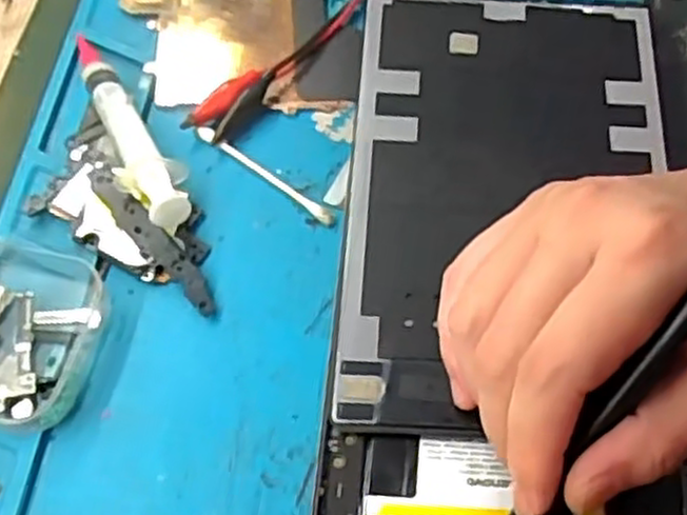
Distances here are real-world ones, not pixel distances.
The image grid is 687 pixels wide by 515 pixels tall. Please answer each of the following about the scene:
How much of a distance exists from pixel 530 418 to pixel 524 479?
0.019 meters

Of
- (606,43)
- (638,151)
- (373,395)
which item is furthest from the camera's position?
(606,43)

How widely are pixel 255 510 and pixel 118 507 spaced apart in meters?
0.044

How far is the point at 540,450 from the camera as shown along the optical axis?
20.1cm

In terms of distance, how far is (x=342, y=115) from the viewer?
0.335 m

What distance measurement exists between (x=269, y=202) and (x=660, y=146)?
0.155 meters

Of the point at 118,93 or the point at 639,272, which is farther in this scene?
the point at 118,93

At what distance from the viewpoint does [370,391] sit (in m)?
0.262

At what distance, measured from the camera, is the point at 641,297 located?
7.69 inches

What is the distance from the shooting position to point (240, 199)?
31.6 cm

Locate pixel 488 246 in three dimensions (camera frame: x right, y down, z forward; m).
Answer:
(0.045, -0.003, 0.242)

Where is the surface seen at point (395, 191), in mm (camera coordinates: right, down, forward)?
(20, -25, 303)

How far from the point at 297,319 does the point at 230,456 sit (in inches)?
2.16

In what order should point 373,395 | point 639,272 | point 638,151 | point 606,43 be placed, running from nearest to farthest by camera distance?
1. point 639,272
2. point 373,395
3. point 638,151
4. point 606,43

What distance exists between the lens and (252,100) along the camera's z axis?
1.090 feet

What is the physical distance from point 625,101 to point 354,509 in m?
0.197

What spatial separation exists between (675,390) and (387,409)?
0.311ft

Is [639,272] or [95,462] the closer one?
[639,272]

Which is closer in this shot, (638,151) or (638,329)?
(638,329)

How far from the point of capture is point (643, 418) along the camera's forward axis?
0.206 metres

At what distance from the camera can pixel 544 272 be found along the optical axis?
0.714 ft

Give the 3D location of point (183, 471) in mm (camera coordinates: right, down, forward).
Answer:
(-53, 71, 262)

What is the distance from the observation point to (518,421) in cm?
20.4
